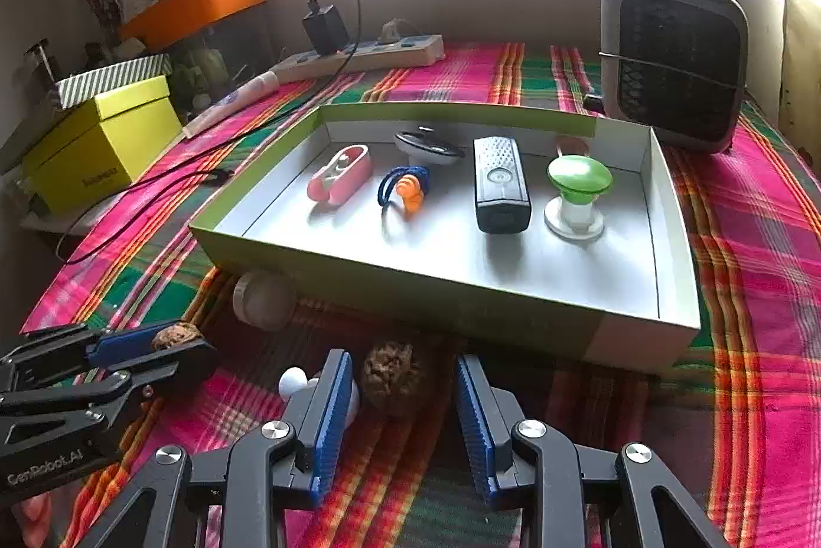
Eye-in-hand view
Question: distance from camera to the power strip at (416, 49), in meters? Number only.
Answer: 0.383

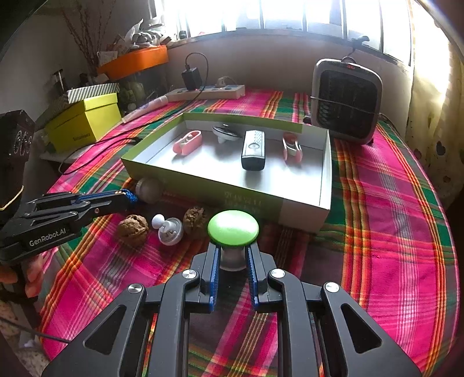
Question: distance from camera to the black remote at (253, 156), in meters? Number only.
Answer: 0.192

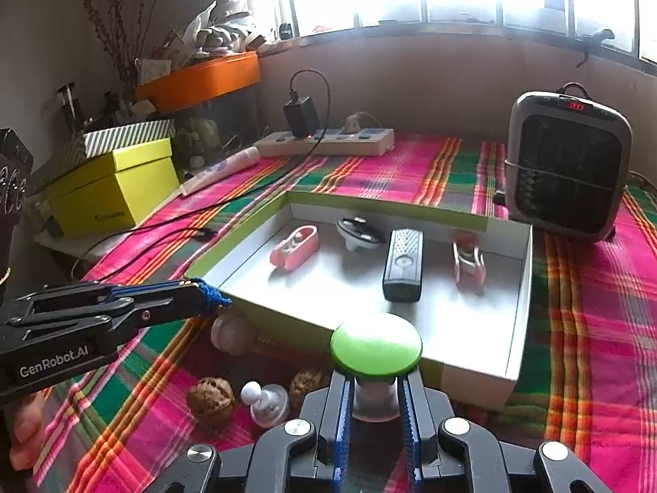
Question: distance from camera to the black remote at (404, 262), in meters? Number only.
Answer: 0.230

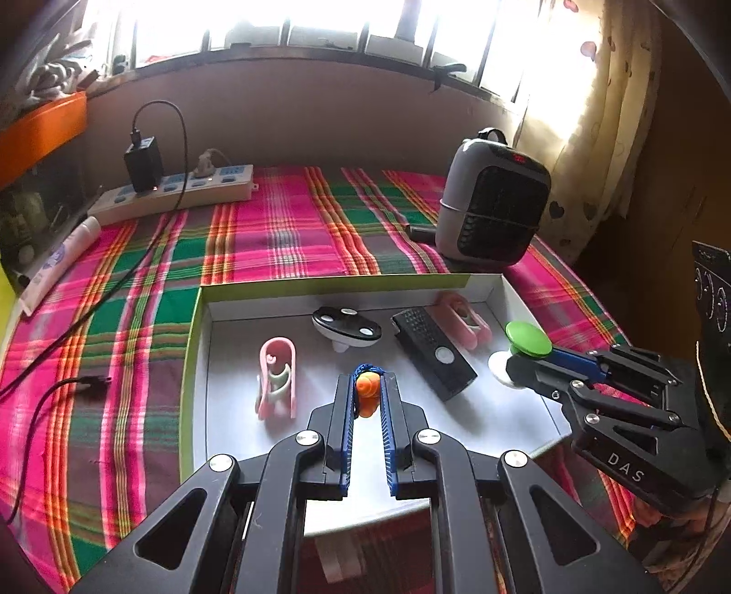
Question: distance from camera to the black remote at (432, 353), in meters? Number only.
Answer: 0.173

